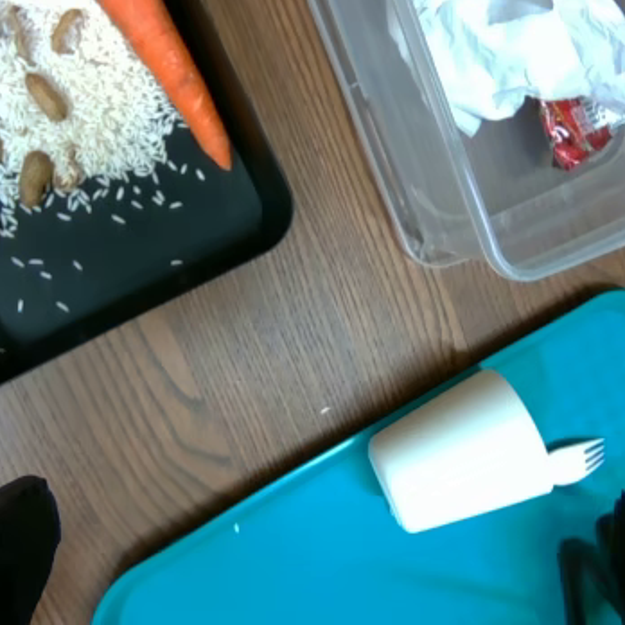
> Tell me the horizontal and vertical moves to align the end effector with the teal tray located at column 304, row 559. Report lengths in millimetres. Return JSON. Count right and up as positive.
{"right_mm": -19, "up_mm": -228}
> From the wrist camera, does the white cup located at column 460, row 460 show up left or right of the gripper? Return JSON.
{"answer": "right"}
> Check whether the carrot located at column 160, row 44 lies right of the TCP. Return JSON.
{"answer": false}
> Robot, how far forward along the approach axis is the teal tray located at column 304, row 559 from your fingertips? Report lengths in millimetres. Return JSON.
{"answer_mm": 183}
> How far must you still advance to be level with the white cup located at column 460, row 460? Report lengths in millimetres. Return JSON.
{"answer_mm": 179}
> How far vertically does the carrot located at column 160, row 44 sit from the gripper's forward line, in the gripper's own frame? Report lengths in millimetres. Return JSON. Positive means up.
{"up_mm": 61}
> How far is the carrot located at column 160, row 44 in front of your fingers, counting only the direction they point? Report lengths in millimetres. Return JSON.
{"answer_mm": 235}
